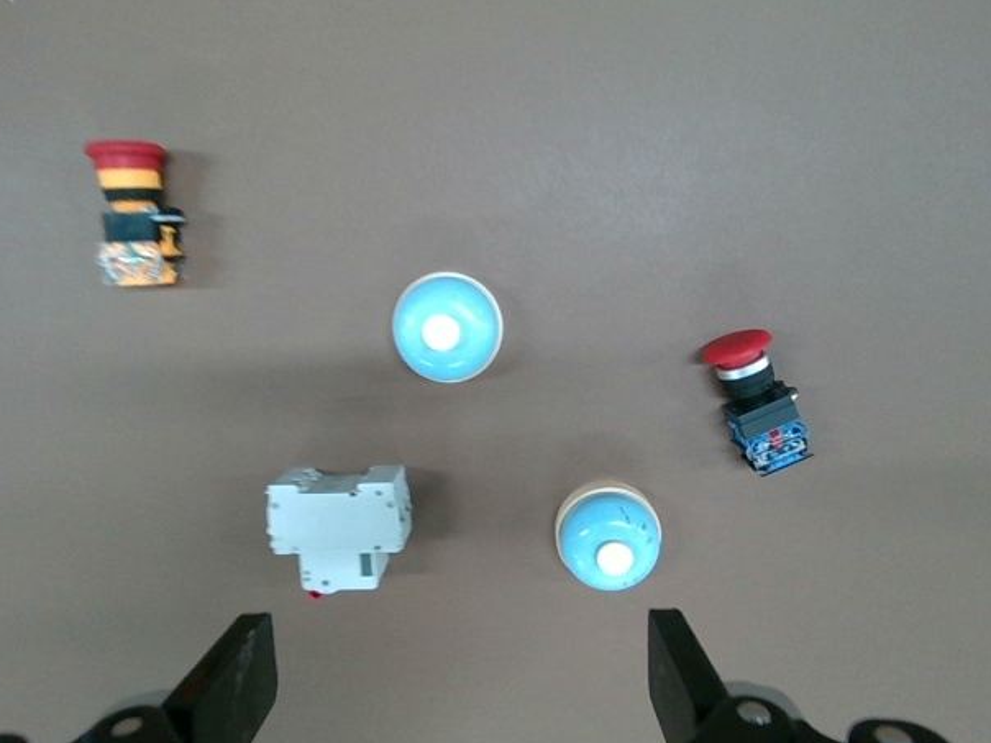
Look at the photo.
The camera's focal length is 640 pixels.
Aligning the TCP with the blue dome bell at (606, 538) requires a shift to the right.
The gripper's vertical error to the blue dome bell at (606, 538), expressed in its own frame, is 0.047 metres down.
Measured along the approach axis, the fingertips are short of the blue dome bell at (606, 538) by 0.192 metres.
